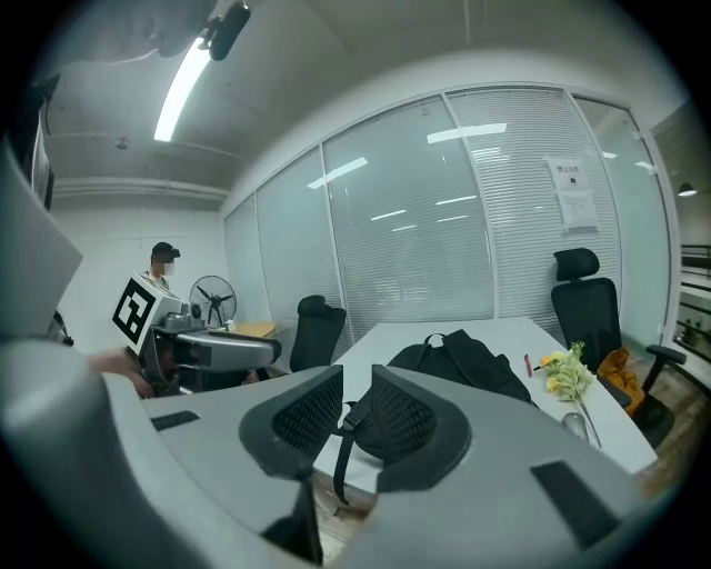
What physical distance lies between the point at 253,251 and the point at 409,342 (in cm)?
203.1

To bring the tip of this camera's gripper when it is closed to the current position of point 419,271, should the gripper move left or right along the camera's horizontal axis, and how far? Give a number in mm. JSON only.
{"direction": "right", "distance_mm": 421}

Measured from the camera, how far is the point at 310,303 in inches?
48.44

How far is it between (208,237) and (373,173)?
108.04 inches

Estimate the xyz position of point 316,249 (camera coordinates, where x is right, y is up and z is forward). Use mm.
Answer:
(-356, 293, 1430)

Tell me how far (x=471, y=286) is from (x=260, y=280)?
212.5 cm

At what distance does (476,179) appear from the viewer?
809mm

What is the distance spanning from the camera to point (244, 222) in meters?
1.96

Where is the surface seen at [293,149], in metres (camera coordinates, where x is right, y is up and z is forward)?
(-0.646, 1.372, 1.395)

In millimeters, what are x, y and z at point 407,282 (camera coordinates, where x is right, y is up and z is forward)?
(344, 1, 1116)

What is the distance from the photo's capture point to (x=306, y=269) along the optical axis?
151.1cm

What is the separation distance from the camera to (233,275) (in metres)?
2.25

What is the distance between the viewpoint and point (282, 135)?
4.758ft

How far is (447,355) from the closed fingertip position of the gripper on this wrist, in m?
0.49

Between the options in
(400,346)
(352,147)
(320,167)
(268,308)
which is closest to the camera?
(400,346)

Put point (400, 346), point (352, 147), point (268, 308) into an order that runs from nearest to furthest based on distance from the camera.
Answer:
point (400, 346), point (352, 147), point (268, 308)

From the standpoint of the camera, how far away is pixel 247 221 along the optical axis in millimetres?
1926

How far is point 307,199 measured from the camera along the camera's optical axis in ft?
4.64

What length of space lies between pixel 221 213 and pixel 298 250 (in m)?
2.10

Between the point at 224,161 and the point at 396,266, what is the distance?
131.15 inches

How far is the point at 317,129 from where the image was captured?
1.24 metres

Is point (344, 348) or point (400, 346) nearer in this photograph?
point (400, 346)

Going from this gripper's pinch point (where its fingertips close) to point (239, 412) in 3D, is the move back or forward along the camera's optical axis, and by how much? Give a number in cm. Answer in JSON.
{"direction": "back", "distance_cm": 5.9}

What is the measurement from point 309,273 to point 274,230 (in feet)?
2.24

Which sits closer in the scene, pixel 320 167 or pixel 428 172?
pixel 428 172

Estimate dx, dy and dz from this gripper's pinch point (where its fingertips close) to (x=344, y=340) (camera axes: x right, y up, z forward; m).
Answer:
(-0.096, -0.449, 1.304)

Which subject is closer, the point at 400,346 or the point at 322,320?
the point at 400,346
